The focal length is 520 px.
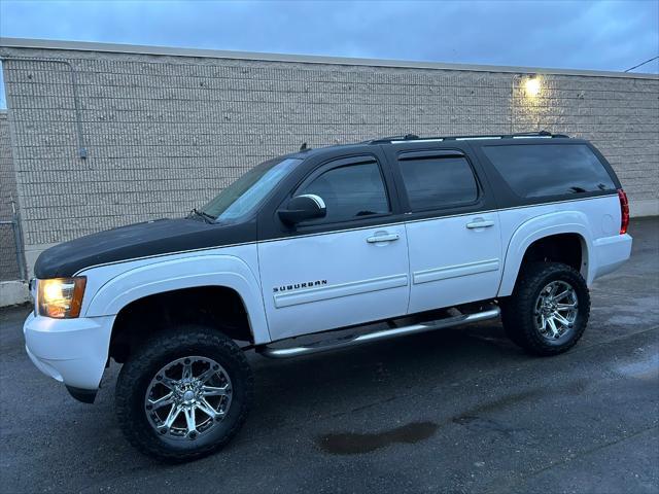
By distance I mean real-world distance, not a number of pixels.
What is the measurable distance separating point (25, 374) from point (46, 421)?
140cm

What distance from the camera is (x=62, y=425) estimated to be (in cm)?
415

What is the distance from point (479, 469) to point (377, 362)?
2.01 metres

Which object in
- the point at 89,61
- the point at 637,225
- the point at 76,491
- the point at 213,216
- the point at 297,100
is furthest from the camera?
the point at 637,225

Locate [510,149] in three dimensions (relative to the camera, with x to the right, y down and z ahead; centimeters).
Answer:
(172, -92, 495)

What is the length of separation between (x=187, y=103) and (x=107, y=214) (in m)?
2.52

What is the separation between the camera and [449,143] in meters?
4.67

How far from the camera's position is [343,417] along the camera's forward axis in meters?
4.00

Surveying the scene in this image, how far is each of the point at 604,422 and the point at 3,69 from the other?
964cm

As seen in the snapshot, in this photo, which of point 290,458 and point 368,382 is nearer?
point 290,458

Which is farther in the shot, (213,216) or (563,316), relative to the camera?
(563,316)

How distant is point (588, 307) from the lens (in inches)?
201

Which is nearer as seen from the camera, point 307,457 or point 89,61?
point 307,457

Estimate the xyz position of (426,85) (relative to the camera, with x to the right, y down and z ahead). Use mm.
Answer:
(2237, -3705, 11969)

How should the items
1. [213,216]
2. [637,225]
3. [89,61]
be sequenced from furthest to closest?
1. [637,225]
2. [89,61]
3. [213,216]

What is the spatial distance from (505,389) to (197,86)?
26.0 ft

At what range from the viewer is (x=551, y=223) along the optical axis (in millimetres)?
4848

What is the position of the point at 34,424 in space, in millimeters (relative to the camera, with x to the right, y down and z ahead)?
(-2377, 1431, 4195)

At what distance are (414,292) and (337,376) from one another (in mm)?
1214

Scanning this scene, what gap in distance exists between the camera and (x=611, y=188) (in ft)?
17.3

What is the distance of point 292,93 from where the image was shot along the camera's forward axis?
10.6 m

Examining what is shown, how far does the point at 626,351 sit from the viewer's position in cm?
510

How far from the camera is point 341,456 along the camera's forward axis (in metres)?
3.43
